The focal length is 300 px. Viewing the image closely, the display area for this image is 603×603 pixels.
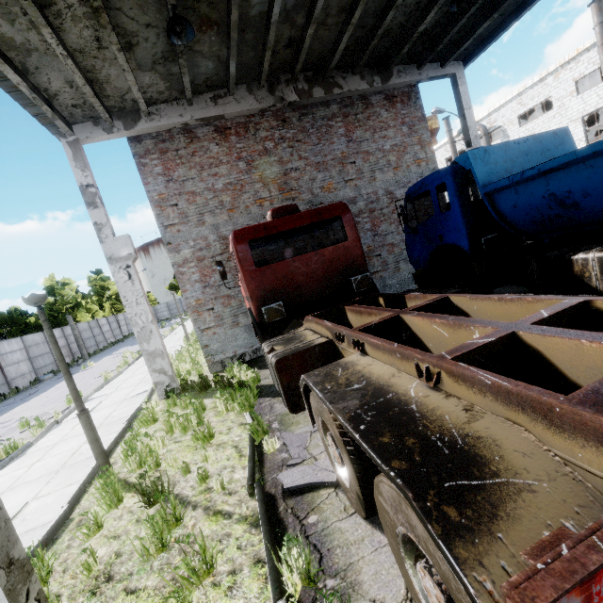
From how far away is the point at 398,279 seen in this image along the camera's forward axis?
11648 mm

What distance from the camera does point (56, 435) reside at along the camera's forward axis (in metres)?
8.61

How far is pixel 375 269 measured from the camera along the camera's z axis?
11.4 m

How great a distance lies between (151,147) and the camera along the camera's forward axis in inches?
369

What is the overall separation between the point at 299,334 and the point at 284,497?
7.46 ft

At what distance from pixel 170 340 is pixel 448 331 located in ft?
79.2

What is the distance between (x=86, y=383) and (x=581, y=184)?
20042 millimetres

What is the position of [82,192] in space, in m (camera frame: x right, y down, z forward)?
(-6.04, -3.00, 8.31)

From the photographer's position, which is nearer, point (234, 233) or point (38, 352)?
point (234, 233)

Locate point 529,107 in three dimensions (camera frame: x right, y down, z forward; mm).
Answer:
(19241, -16306, 25391)

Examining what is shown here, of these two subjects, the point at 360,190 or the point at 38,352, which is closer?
the point at 360,190

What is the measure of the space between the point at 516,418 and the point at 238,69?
10.5 meters

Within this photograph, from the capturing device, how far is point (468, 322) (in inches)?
101

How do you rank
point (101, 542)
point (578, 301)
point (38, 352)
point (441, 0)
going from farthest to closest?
point (38, 352)
point (441, 0)
point (101, 542)
point (578, 301)

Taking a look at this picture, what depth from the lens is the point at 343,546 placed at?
2.75 m

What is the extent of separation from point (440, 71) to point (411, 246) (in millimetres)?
7332

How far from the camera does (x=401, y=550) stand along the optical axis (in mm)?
1907

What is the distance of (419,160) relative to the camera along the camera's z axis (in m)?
11.7

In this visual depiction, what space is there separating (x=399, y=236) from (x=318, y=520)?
1037 centimetres

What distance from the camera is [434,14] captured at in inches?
339

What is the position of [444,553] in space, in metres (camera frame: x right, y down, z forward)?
(0.56, 0.99, 1.18)

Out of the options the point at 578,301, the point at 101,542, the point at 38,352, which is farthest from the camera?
the point at 38,352

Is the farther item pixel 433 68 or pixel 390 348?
pixel 433 68
